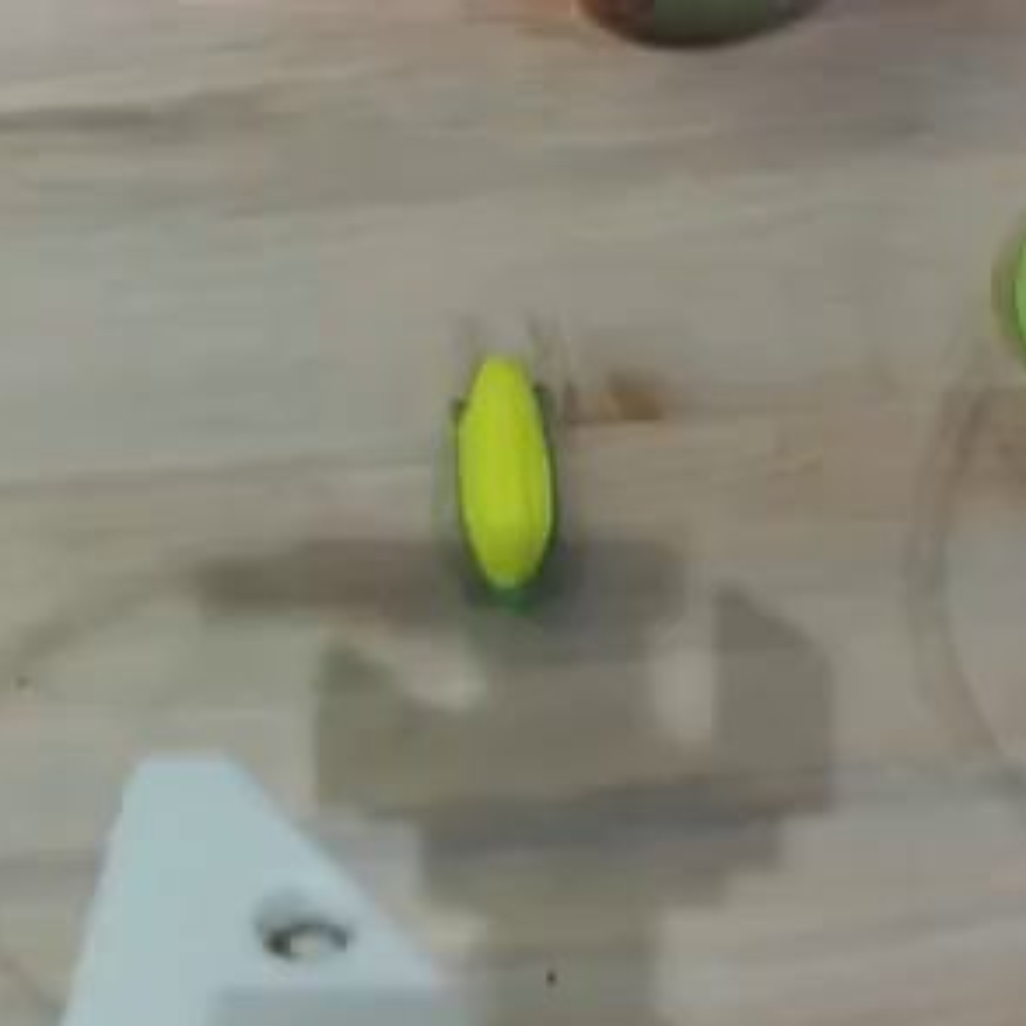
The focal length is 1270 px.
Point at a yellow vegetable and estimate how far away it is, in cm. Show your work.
Location: (502, 481)
Edges: (456, 479), (558, 479)
Size in pixels = 558 - 456 = 102 px
Real size ≈ 3.7 cm
Depth = focal length × real size / size in pixels = 1270 × 3.7 / 102 = 46.1 cm
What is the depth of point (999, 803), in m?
0.493
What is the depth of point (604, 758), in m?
0.487
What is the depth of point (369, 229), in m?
0.504
